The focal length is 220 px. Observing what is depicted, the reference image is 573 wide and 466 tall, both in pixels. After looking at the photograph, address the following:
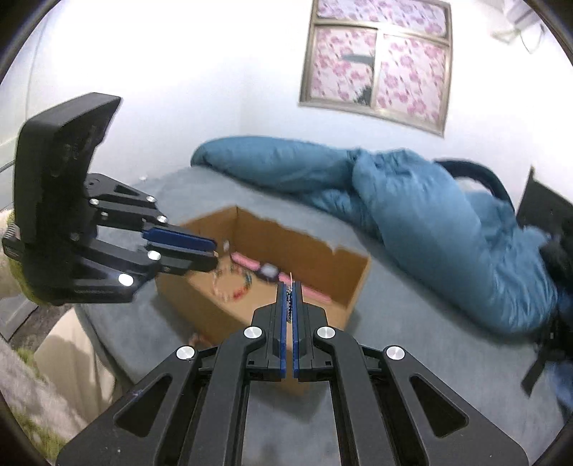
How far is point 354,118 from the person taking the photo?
1713mm

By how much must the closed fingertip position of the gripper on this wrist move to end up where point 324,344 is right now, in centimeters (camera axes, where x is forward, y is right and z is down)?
(-5.4, 1.1, 0.4)

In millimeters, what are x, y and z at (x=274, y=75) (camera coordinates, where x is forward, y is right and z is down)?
(1810, -190, -1635)

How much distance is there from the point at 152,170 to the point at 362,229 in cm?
163.1

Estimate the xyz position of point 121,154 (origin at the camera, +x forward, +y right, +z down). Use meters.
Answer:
(1.147, -1.231, -0.584)

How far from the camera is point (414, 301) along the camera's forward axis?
42.6 centimetres

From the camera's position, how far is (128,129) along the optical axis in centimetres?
111.2

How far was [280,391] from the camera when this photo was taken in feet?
0.767

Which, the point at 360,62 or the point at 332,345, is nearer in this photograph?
the point at 332,345

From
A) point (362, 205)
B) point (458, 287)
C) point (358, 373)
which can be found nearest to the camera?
point (358, 373)

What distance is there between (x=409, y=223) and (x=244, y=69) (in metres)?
2.334

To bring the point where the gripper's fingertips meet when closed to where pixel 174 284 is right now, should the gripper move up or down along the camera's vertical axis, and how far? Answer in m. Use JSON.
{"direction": "down", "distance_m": 0.030}

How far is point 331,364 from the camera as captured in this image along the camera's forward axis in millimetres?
68

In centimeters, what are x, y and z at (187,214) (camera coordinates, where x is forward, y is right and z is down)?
(61.0, -31.7, -6.3)

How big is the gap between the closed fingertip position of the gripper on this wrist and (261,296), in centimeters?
27.6

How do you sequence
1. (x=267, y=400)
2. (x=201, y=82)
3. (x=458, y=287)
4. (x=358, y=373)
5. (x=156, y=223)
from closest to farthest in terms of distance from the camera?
(x=358, y=373)
(x=156, y=223)
(x=267, y=400)
(x=458, y=287)
(x=201, y=82)

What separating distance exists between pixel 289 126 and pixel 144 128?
1350mm

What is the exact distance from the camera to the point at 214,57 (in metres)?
1.423

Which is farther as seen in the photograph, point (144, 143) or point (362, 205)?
point (144, 143)

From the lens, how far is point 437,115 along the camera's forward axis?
1438 mm

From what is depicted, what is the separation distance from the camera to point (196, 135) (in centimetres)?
171.1

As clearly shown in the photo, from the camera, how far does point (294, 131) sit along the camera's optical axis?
6.507 ft

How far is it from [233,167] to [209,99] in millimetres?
1321

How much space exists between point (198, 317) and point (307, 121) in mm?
2043

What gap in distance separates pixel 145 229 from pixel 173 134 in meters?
1.820

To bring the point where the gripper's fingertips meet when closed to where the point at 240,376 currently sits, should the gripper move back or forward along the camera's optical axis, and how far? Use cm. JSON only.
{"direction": "back", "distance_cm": 7.2}

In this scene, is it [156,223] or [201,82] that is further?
[201,82]
